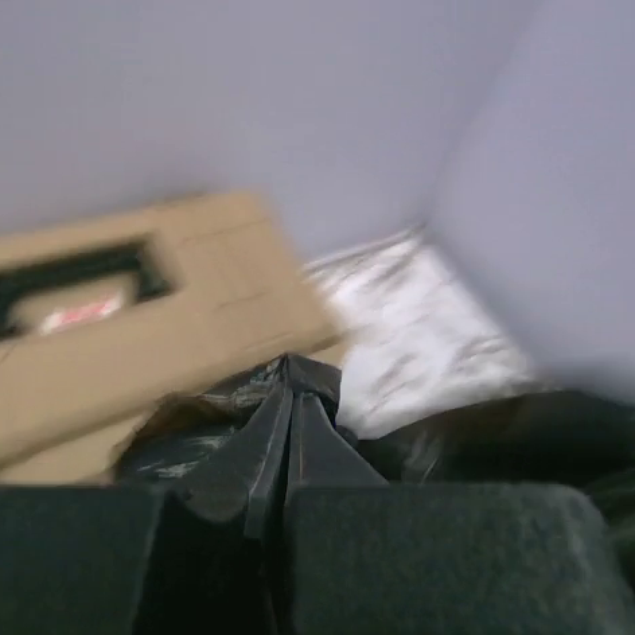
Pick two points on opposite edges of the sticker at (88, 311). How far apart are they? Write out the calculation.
Actual span ≈ 6.5 cm
Endpoints: (40, 324), (123, 302)
Span in pixels = √((123 - 40)² + (324 - 302)²) = 86 px
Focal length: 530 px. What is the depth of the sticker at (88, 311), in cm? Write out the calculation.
Depth = focal length · actual span / span in pixels = 530 · 6.5 / 86 = 40.1 cm
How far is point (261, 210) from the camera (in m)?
0.53
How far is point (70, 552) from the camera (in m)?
0.03
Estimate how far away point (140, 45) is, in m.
0.42
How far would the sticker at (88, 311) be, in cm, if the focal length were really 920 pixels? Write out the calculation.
Depth = focal length · actual span / span in pixels = 920 · 6.5 / 86 = 69.5 cm
